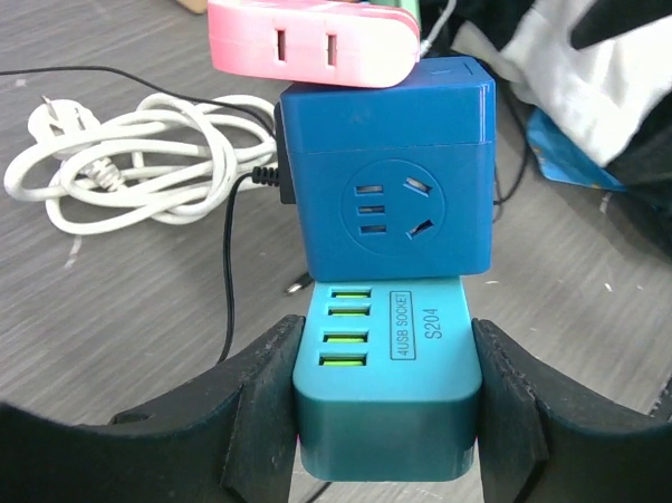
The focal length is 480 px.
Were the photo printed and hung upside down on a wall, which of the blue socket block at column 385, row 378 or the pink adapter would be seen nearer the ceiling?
the blue socket block
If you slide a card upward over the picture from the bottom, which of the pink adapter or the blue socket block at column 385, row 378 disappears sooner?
the blue socket block
